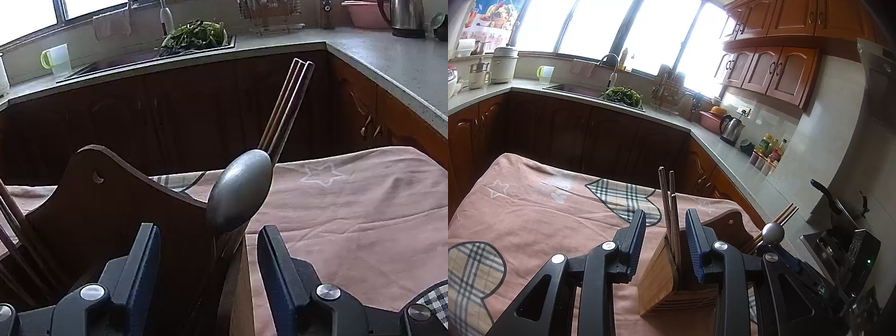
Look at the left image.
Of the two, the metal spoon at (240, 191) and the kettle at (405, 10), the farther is the kettle.
